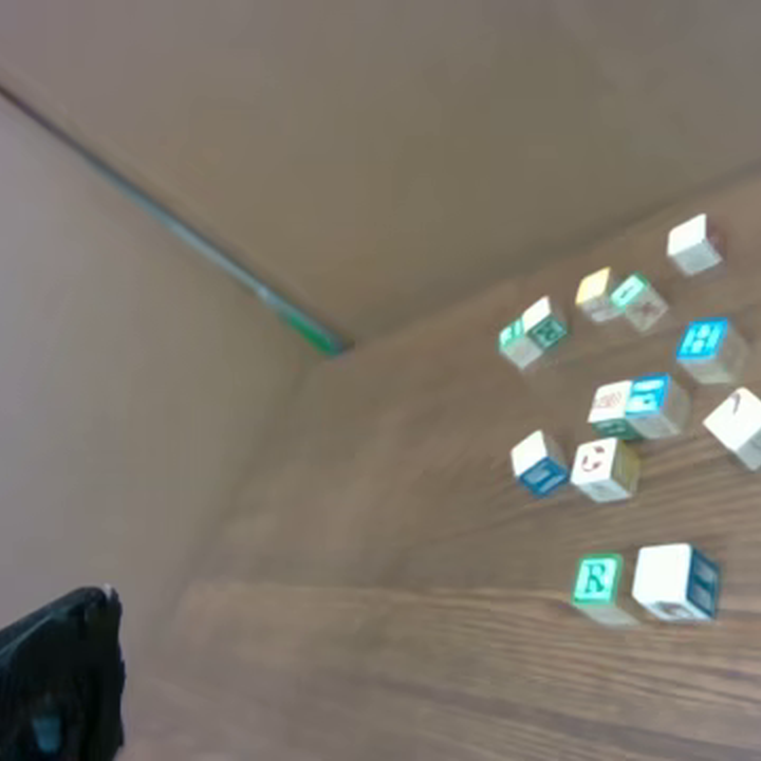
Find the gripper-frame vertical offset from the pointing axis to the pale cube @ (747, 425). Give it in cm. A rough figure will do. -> You'd move 11 cm down.
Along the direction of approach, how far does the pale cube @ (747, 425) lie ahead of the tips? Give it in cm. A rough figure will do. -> It's 26 cm.
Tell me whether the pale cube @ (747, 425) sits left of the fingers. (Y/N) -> N.
